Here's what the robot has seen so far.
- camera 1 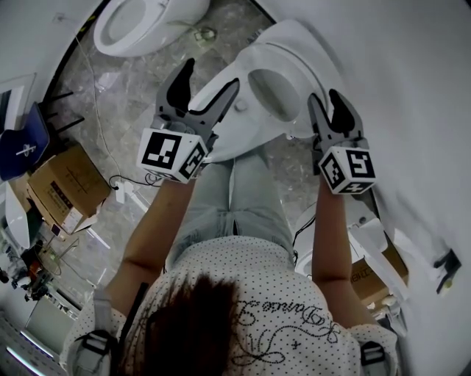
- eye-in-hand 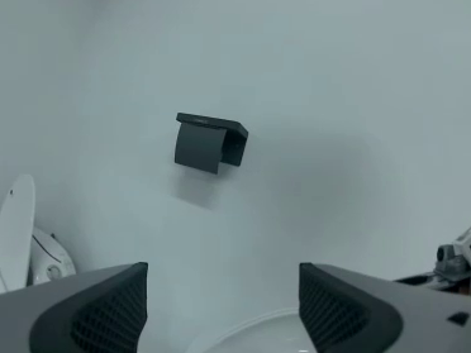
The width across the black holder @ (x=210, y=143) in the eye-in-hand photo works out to 18.0 cm.
